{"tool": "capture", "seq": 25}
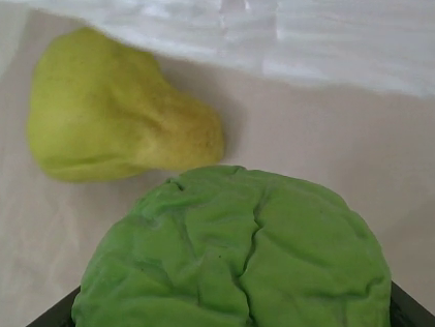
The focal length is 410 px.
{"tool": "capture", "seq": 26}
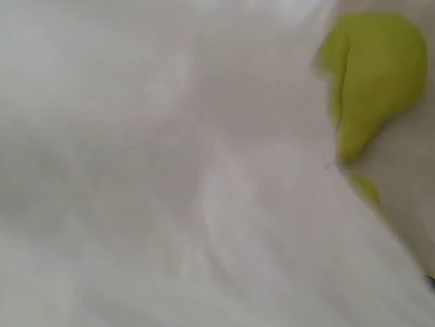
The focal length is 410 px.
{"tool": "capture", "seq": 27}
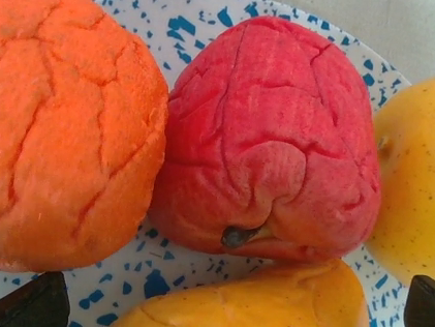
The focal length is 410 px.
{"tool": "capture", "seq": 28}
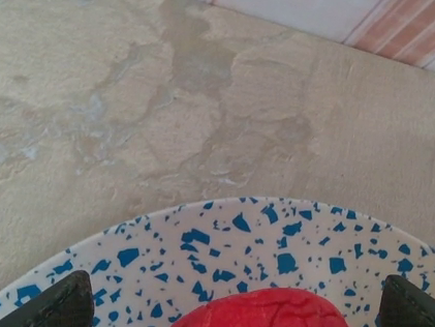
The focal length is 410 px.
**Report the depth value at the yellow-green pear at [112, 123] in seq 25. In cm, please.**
About 16.2 cm from the camera.

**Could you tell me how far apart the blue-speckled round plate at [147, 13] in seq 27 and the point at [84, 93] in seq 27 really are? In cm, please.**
Around 6.9 cm.

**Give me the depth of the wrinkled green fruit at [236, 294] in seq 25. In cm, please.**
Estimated at 6.8 cm.

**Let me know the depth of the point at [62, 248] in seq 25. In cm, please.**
That's 23.5 cm.

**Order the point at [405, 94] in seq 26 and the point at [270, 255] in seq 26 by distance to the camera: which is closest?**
The point at [405, 94] in seq 26, I think.

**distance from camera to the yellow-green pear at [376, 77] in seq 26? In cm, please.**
The camera is 20.5 cm from the yellow-green pear at [376, 77] in seq 26.

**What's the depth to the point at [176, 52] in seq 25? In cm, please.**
I'd estimate 21.8 cm.

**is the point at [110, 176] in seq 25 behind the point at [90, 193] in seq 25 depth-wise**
no

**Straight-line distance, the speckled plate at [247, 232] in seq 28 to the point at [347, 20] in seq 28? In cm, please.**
10.2 cm or so.

